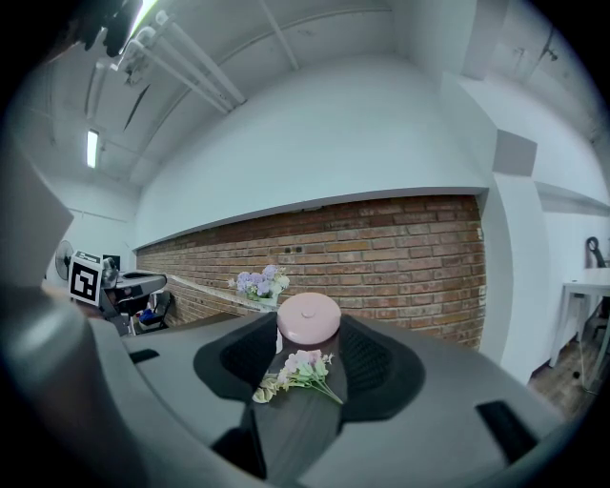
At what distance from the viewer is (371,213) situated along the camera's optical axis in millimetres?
706

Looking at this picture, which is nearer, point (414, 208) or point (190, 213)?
point (414, 208)

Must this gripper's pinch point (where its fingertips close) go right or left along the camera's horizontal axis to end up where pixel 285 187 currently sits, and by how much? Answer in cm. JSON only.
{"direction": "left", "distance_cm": 11.4}

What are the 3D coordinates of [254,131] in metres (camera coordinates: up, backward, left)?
(0.880, -0.901, 0.408)

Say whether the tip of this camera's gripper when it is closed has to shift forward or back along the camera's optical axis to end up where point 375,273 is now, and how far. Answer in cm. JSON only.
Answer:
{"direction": "forward", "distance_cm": 56.1}

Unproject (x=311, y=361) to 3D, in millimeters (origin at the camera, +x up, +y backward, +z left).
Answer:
(-356, -368, -10)

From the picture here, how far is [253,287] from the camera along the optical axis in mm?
462

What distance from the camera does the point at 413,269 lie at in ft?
1.986

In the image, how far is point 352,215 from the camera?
738 mm

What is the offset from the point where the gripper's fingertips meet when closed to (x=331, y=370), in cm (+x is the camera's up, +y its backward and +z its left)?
(-35.9, -27.5, -8.4)

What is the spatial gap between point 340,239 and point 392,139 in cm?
59.4

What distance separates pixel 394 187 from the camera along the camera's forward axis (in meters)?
0.555

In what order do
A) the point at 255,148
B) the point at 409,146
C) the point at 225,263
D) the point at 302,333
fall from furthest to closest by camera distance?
1. the point at 225,263
2. the point at 255,148
3. the point at 409,146
4. the point at 302,333

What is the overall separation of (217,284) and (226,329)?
1199 mm

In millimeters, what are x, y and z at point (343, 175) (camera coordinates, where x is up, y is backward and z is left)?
(332, -638, -171)

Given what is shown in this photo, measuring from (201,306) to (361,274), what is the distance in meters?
1.352

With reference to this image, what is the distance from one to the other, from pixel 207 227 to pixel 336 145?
1097 millimetres

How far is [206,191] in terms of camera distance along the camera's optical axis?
100.6 cm

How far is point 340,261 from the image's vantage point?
0.732 m

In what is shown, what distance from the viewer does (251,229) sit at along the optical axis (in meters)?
0.953

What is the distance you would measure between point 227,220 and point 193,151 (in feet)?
4.314

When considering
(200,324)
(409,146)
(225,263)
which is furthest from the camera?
(225,263)

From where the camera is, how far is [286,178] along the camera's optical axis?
743 millimetres

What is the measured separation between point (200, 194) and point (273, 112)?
0.898 meters

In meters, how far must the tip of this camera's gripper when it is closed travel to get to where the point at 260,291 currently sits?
0.401

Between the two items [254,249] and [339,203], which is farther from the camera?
[254,249]

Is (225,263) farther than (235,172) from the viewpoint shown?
Yes
